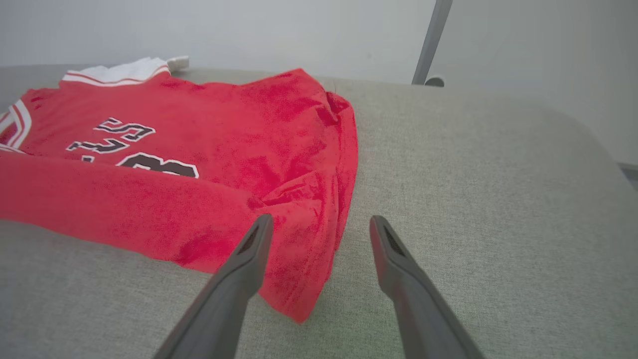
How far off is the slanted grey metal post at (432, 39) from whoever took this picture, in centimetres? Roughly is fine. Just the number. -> 48
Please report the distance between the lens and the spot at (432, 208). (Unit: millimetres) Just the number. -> 208
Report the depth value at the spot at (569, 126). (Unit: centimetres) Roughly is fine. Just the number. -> 30
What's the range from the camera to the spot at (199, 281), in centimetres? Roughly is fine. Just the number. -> 17
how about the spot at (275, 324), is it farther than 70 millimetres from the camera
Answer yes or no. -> yes
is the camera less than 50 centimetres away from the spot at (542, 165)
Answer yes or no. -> yes
